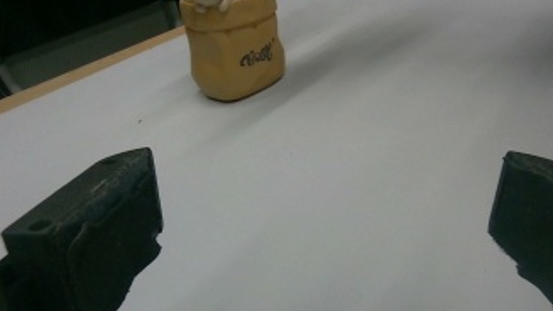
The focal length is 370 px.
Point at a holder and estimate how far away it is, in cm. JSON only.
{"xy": [232, 43], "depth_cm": 28.6}
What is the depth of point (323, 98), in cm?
30.5
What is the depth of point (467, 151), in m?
0.23
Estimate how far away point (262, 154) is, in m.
0.26
